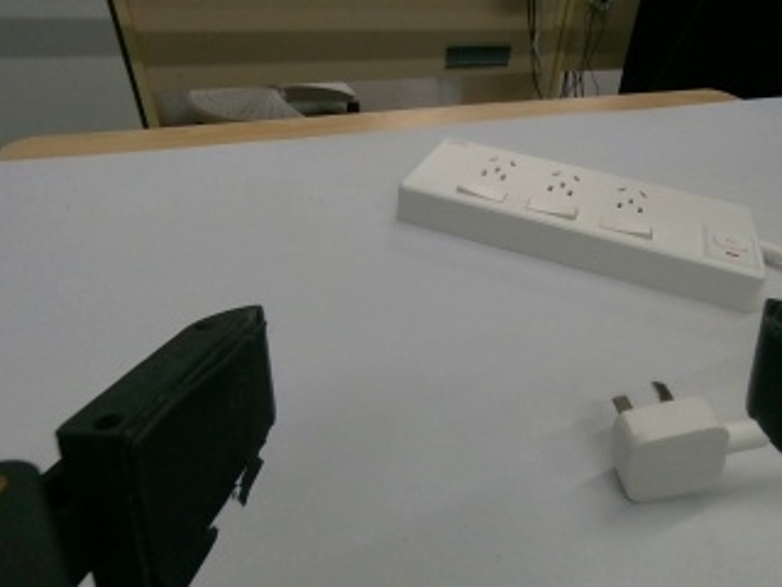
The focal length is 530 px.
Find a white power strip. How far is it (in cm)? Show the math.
Pixel: (668, 238)
Edge pixels: (412, 172), (764, 264)
Span in pixels = √((764 - 412)² + (264 - 172)²) = 364 px
Real span ≈ 21.1 cm
Distance = focal length × real span / span in pixels = 530 × 21.1 / 364 = 30.7 cm
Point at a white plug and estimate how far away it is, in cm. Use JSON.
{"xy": [675, 446], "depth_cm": 18.1}
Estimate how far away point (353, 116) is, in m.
0.523
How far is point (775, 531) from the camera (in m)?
0.192
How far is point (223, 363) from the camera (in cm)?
7.5
